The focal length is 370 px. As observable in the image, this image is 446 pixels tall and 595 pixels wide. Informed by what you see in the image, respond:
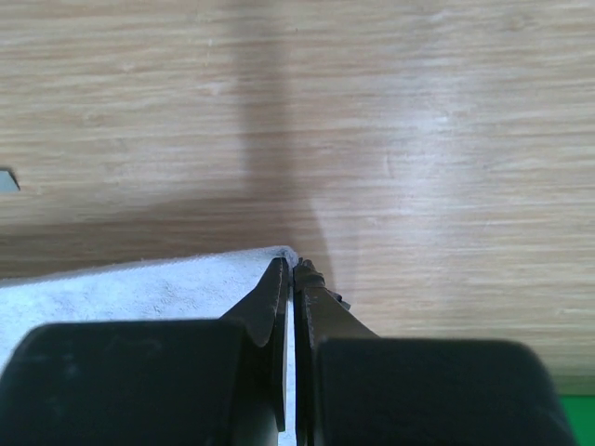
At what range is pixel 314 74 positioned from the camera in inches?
6.16

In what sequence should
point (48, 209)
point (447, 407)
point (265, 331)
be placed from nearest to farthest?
point (447, 407) → point (265, 331) → point (48, 209)

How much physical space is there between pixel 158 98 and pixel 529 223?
0.190 m

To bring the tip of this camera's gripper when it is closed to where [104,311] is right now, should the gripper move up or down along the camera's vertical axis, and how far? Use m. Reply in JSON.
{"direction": "down", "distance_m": 0.033}

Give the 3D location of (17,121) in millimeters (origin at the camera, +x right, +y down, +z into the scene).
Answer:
(-133, -48, 170)

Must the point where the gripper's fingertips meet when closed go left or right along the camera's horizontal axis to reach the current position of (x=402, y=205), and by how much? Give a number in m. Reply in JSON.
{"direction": "right", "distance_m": 0.054}

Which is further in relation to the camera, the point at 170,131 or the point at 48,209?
the point at 48,209

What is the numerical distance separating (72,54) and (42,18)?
0.016m

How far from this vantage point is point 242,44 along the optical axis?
0.499 ft

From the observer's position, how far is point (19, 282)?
0.684 ft

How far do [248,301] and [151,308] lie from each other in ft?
0.434

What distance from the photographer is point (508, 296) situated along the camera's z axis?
205 mm

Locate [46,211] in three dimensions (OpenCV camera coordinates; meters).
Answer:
(-0.134, -0.006, 0.192)

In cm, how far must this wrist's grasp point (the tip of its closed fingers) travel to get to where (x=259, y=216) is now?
4.7

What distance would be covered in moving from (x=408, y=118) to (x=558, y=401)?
0.148 metres

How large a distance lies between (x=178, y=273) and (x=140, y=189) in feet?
0.156

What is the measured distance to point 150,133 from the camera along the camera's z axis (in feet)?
0.560

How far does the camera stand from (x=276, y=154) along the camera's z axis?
17.3 centimetres

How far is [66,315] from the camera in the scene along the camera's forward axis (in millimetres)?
210

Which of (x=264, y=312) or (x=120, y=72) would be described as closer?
(x=264, y=312)

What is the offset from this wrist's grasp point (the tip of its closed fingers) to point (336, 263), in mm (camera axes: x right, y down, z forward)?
(23, 4, 50)

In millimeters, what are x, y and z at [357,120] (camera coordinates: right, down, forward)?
(26, -46, 164)

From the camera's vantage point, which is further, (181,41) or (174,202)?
(174,202)

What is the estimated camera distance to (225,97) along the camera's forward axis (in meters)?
0.162

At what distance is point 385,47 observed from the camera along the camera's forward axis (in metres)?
0.150

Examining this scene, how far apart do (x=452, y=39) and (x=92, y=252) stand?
0.682 ft

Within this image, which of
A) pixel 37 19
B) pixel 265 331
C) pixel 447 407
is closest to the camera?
pixel 447 407
